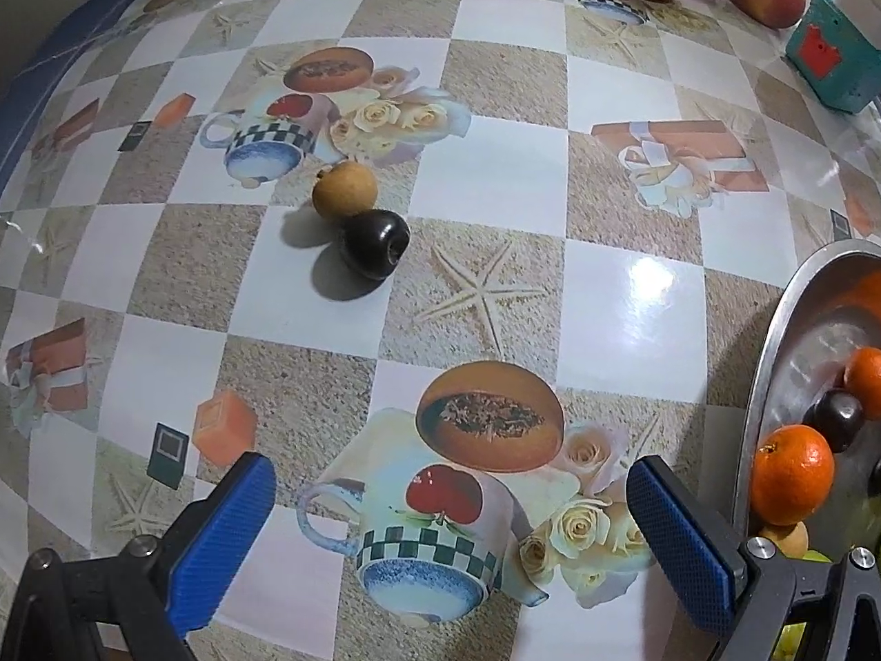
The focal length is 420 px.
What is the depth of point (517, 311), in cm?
16.1
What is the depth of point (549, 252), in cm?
16.8
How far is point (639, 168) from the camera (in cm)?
17.8
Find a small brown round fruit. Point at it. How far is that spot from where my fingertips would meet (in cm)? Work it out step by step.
Where the fingertips would meet: at (446, 441), depth: about 13.1 cm
Small brown round fruit: at (345, 189), depth: about 15.3 cm
Ahead = object depth - fingertip depth = 15.3 - 13.1 = 2.2 cm
Right of the fingertips: about -3.9 cm
Down from the fingertips: about -8.9 cm
Distance = sqrt(ahead^2 + right^2 + down^2) = sqrt(2.2^2 + (-3.9)^2 + (-8.9)^2) = 10.0 cm
